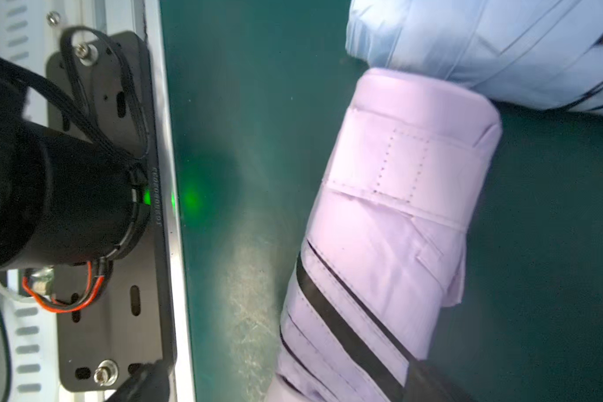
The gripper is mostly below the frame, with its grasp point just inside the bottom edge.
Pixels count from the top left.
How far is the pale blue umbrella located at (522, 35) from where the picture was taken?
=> I'd estimate 116 mm.
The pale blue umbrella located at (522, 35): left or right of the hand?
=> For the pale blue umbrella located at (522, 35), it's right.
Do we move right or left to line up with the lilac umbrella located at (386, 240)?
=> Going by the photo, right.
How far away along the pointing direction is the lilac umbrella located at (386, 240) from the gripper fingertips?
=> The lilac umbrella located at (386, 240): 38 mm.
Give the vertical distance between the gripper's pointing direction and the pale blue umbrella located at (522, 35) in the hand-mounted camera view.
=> 96 mm up relative to the gripper axis.
